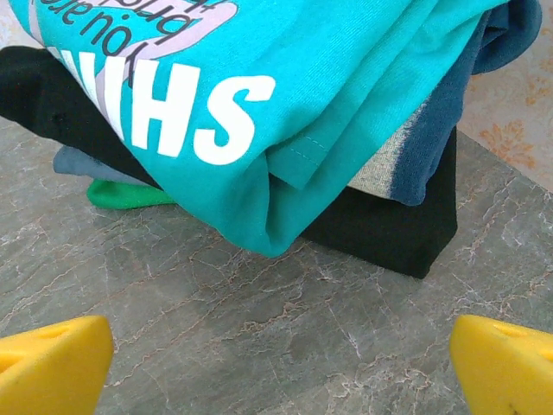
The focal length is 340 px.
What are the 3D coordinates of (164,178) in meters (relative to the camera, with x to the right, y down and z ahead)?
(-0.042, -0.009, 0.122)

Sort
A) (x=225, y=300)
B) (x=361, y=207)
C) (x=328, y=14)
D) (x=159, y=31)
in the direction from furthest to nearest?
(x=225, y=300) → (x=361, y=207) → (x=159, y=31) → (x=328, y=14)

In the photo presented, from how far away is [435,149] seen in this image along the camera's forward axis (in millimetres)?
133

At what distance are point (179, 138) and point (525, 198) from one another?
228 millimetres

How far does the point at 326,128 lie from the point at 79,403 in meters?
0.101

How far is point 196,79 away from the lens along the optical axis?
11.4 cm

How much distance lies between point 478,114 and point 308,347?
278mm

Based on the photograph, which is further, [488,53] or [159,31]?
[488,53]

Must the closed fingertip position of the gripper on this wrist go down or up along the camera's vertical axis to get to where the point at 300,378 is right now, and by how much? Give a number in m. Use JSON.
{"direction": "down", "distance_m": 0.045}

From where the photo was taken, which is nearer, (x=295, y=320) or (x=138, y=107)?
(x=138, y=107)

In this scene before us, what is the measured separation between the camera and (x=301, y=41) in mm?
108

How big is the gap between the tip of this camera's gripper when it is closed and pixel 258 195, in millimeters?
42

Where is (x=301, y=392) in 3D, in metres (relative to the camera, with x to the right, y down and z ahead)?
(0.010, 0.085, 0.152)

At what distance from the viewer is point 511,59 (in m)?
0.202

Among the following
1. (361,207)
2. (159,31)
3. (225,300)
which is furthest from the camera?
(225,300)

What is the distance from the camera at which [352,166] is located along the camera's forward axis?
0.123 metres

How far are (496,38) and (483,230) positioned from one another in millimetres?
111

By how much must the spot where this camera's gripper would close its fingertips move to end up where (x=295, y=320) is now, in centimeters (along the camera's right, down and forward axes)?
(0.7, 2.5, 8.2)

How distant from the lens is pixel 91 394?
8.5 centimetres

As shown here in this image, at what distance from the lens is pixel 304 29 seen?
0.110 metres

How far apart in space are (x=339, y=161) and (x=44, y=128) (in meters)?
0.172

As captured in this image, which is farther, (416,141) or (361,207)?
(361,207)

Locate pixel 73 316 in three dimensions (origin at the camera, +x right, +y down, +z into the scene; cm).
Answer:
(-11.4, 6.2, 18.5)

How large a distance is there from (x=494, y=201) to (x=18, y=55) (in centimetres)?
29.9

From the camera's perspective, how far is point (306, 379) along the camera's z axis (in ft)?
0.509

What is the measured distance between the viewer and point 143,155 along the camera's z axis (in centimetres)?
12.8

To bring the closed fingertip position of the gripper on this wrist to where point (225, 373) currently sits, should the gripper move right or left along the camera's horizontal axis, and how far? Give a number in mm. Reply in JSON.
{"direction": "left", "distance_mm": 26}
